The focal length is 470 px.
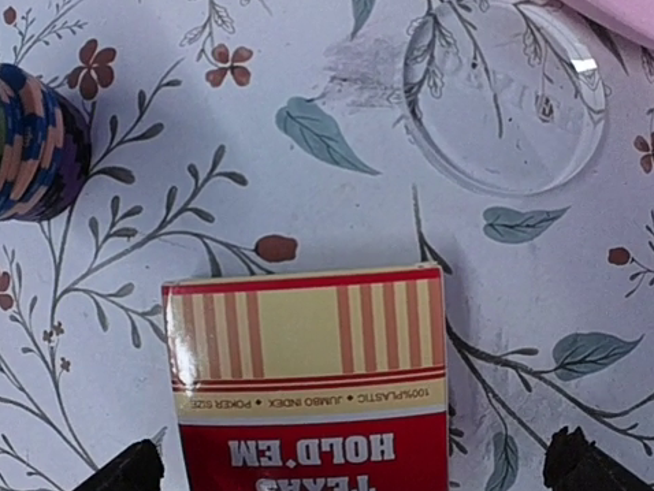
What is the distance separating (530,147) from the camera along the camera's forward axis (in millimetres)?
121

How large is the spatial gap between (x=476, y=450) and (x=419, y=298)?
0.055m

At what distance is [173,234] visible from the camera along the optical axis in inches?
4.90

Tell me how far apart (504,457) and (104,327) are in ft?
0.401

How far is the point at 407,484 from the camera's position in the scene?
10.1 centimetres

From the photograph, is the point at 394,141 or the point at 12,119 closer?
the point at 12,119

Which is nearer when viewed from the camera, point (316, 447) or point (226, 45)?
point (316, 447)

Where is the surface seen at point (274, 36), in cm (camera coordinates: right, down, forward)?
(-1.6, -6.0, 12.5)

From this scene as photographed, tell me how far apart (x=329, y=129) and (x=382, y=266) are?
0.039 meters

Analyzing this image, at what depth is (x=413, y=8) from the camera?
0.405 ft

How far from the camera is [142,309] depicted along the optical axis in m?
0.124

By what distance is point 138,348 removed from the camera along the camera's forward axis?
124 mm

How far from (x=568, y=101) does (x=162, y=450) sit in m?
0.157

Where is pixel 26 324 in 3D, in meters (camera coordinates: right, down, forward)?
(-0.095, 0.025, 0.126)

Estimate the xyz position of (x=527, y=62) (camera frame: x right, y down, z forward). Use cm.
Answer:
(5.9, -5.4, 12.1)

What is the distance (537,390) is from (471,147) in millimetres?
72

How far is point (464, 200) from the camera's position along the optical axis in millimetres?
122

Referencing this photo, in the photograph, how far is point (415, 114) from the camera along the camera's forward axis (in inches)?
4.82

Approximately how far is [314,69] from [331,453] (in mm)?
100

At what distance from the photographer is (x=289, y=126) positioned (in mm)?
124
